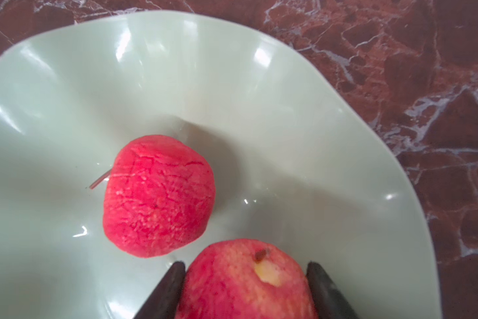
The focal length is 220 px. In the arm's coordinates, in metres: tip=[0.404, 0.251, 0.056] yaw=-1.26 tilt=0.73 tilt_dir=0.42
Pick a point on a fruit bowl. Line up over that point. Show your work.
Fruit bowl: at (37, 100)
Where the gripper would land: (240, 272)
Gap right in the image ~ -0.100 m
Gap up in the image ~ 0.073 m
Image right, in the arm's axes = (cos(yaw), sin(yaw)) = (cos(-1.26), sin(-1.26)) = (0.306, -0.952)
Image up, in the arm's axes = (-sin(yaw), cos(yaw)) = (0.952, 0.306)
Move = gap right * image right + gap up * image up = -0.100 * (0.306, -0.952) + 0.073 * (0.952, 0.306) = (0.039, 0.118) m
Goal = tip + move = (0.404, 0.251) + (0.039, 0.118) = (0.443, 0.369) m
Distance to move = sqrt(0.039**2 + 0.118**2) = 0.124 m
Already lined up (within 0.02 m)? 0.124 >= 0.02, so no
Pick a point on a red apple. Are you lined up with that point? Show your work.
Red apple: at (244, 299)
Where the gripper would land: (240, 272)
Gap right in the image ~ 0.004 m
Gap up in the image ~ -0.001 m
Image right, in the arm's axes = (cos(yaw), sin(yaw)) = (cos(-1.26), sin(-1.26)) = (0.306, -0.952)
Image up, in the arm's axes = (-sin(yaw), cos(yaw)) = (0.952, 0.306)
Move = gap right * image right + gap up * image up = 0.004 * (0.306, -0.952) + (-0.001) * (0.952, 0.306) = (0.000, -0.004) m
Goal = tip + move = (0.404, 0.251) + (0.000, -0.004) = (0.404, 0.247) m
Distance to move = sqrt(0.000**2 + (-0.004)**2) = 0.004 m
Lined up (within 0.02 m)? 0.004 < 0.02, so yes
